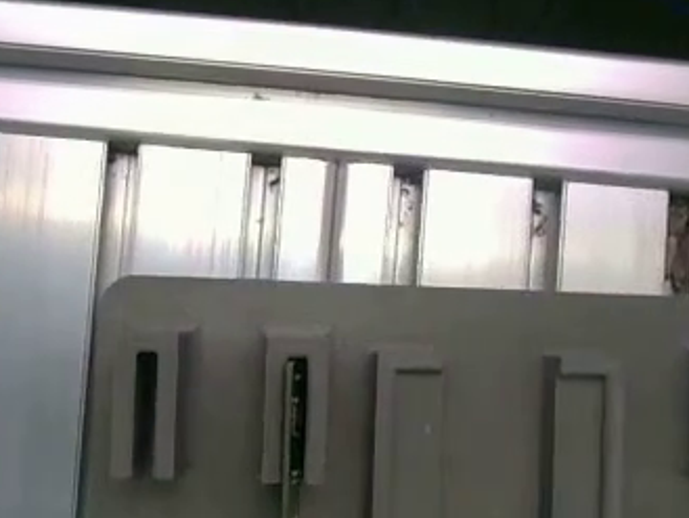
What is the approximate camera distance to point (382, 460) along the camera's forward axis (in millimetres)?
211

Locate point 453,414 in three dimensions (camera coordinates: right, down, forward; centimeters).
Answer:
(2.9, 4.2, 22.3)

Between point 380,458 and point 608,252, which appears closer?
point 380,458

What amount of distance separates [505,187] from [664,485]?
0.09 metres

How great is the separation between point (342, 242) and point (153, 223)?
0.172 ft

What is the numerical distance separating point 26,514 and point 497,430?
13.0 cm

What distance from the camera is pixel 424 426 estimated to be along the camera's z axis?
214 millimetres

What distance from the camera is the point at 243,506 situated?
216 millimetres

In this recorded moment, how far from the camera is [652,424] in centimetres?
22.9

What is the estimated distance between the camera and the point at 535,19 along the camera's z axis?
1.11 m

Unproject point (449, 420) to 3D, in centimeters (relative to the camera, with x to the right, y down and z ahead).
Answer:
(2.8, 4.3, 22.3)

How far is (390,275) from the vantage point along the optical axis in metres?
0.23

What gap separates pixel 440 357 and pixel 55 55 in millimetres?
134

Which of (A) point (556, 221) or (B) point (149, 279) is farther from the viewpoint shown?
(A) point (556, 221)

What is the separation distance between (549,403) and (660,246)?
0.06 m

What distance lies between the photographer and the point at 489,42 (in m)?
0.24

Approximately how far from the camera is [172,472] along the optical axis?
19.3 centimetres

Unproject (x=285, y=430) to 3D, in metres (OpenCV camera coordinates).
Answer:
(-0.014, 0.042, 0.199)

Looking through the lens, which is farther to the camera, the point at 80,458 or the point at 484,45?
the point at 484,45

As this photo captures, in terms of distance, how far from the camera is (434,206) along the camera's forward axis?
23.7cm

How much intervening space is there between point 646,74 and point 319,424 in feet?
0.46
